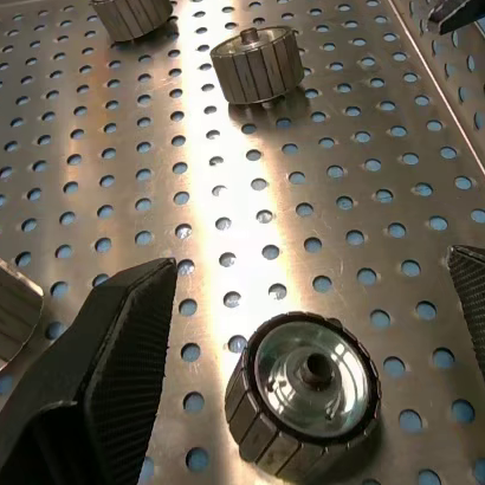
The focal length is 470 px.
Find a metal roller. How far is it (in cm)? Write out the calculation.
Location: (303, 394)
Edge pixels: (236, 443), (362, 348)
Size in pixels = sqrt((362 - 236)**2 + (443 - 348)**2) = 158 px
Actual size ~ 4.2 cm
Distance from the camera = focal length * actual size / size in pixels = 470 * 4.2 / 158 = 12.5 cm
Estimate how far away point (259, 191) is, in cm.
19.2
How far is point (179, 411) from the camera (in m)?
0.146
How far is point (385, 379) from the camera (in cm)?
14.5
